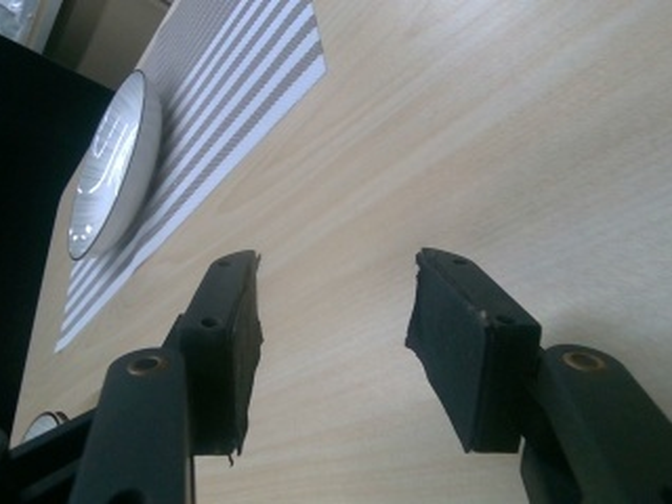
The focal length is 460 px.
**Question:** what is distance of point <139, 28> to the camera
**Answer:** 171.1 cm.

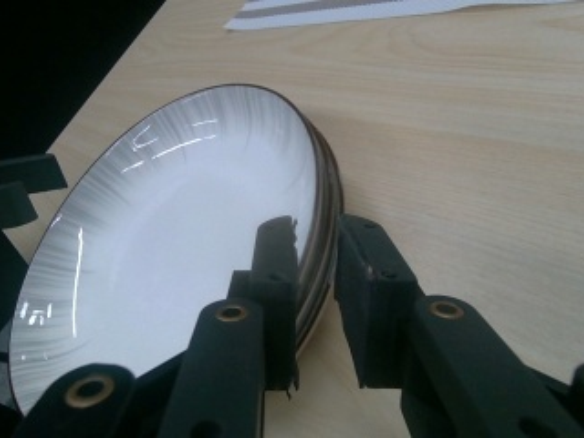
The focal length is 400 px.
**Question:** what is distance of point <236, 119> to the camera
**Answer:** 21.7 cm.

